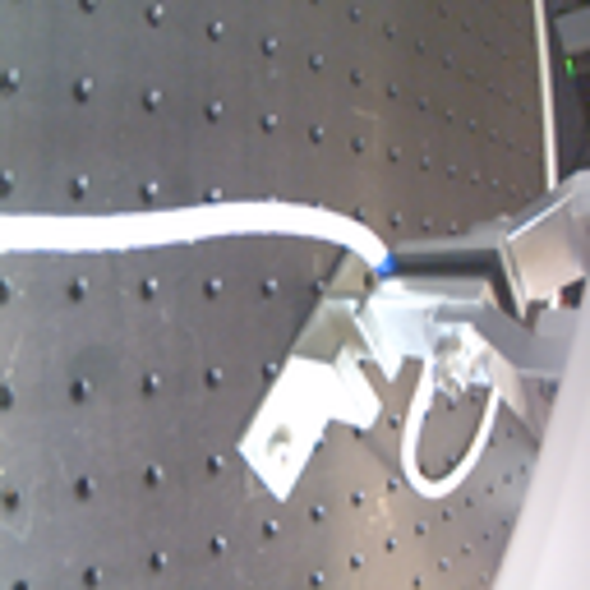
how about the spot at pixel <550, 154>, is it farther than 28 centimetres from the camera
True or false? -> True.
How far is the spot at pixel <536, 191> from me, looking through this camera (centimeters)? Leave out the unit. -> 33.7
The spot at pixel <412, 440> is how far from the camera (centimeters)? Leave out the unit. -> 24.1
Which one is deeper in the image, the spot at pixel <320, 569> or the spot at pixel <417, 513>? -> spot at pixel <417, 513>
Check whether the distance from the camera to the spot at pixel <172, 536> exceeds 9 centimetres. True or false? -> True.
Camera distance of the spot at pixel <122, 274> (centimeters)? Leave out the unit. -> 15.7
